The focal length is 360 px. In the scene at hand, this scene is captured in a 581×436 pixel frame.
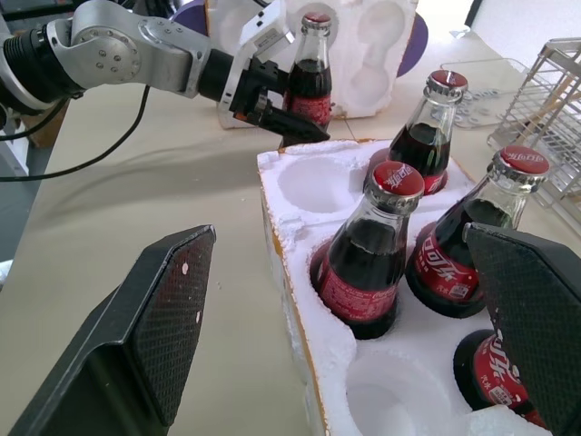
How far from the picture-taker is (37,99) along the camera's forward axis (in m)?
0.321

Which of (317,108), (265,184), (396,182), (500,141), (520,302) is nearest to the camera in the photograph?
(520,302)

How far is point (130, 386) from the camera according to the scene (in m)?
0.060

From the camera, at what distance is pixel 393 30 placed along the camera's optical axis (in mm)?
453

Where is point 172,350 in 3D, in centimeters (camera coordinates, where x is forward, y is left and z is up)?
(7.0, 2.3, -2.6)

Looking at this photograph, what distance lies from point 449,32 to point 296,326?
0.832 m

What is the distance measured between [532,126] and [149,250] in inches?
21.61

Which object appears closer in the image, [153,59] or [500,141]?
[153,59]

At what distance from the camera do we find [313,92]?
367 millimetres

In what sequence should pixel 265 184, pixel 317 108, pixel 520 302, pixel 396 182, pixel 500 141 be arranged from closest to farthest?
pixel 520 302
pixel 396 182
pixel 265 184
pixel 317 108
pixel 500 141

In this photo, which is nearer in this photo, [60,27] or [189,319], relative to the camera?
[189,319]

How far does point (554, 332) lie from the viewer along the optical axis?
6.6 centimetres

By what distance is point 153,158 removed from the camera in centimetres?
46.2

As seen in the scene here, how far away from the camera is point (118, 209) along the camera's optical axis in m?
0.403

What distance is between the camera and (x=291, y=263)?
24.7 centimetres

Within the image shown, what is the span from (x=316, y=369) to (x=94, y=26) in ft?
1.003

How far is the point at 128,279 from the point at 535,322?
0.267 ft

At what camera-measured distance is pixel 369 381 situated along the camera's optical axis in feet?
0.717

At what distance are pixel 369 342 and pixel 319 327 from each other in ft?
0.138

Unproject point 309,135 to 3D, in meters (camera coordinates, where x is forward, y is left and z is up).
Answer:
(0.385, -0.024, 0.088)

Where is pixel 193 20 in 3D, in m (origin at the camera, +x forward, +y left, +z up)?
(0.431, 0.113, 0.239)

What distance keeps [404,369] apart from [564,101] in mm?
381
